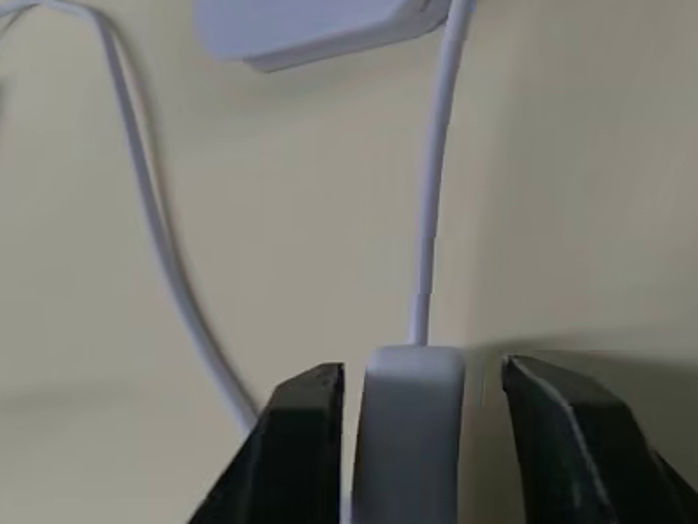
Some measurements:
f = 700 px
farther from camera (the switch at <408, 500> vs the spot at <528, 280>): the spot at <528, 280>
the spot at <426, 356> vs the spot at <558, 20> farther: the spot at <558, 20>
dist the spot at <556, 276> to the switch at <408, 500>: 0.046 metres
viewer distance to the spot at <500, 2>: 0.138 metres
line length the spot at <426, 356> to the spot at <278, 92>: 0.106 metres
line length the spot at <350, 94> to the spot at <558, 20>: 0.051 metres
the spot at <278, 92> camera distance: 0.181 metres
